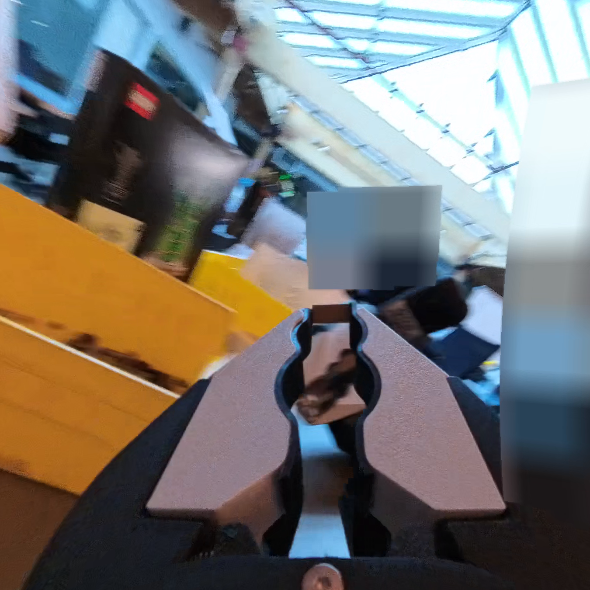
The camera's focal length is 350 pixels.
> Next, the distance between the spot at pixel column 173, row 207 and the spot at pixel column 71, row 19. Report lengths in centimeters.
About 642.3 cm
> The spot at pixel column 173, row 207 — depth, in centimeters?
About 50.2 cm
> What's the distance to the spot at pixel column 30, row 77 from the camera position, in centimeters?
About 297.9 cm
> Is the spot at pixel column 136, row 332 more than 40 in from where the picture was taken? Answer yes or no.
No
